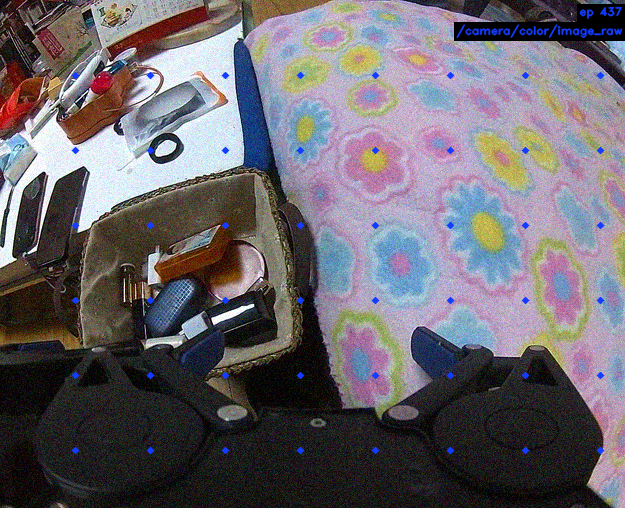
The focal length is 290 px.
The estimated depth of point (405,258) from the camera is 19.5 centimeters.
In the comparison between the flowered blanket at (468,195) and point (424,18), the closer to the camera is the flowered blanket at (468,195).
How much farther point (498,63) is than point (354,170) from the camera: 8.0 centimeters.
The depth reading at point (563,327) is 15.8 centimeters.
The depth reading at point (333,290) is 22.6 centimeters.
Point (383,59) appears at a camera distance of 26.7 centimeters.
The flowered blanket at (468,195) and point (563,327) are 12.8 centimeters apart.
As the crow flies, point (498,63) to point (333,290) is 41.9 centimeters.
